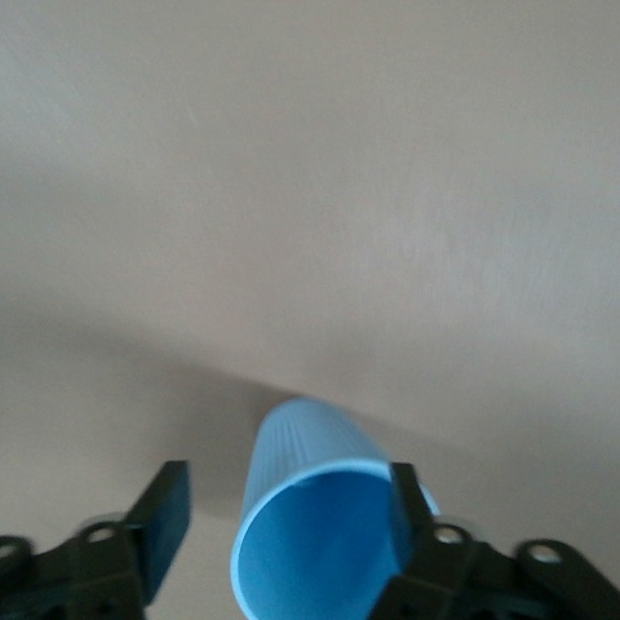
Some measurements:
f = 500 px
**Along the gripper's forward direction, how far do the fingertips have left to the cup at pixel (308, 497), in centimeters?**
Roughly 10.0 cm

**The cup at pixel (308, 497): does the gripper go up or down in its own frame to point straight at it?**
Down

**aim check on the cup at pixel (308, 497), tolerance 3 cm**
Nope

